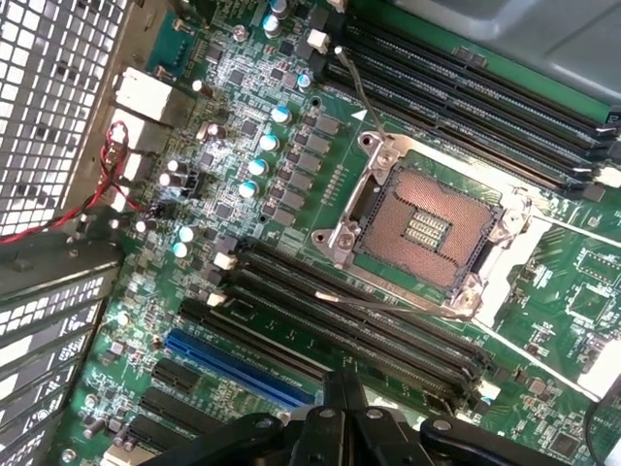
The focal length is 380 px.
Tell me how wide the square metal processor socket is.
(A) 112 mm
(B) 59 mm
B
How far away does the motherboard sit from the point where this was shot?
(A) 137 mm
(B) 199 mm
B
